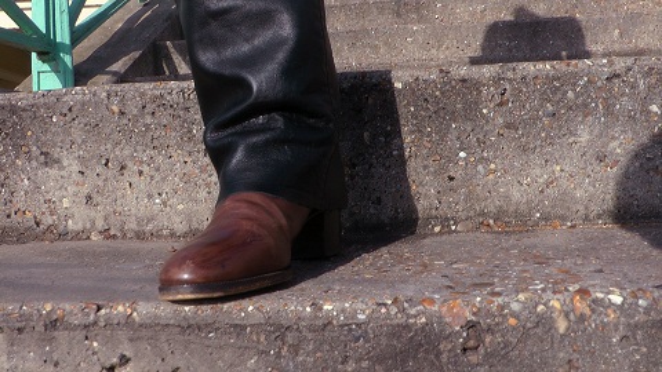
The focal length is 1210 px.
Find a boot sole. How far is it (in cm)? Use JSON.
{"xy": [222, 287], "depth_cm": 128.2}
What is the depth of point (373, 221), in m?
1.629
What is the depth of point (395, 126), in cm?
162.3
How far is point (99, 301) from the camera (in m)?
1.308
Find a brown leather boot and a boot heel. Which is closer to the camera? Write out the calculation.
Brown leather boot: at (236, 250), depth ≈ 131.4 cm
Boot heel: at (319, 236), depth ≈ 147.7 cm
Comparison: 131.4 < 147.7
Closer: brown leather boot
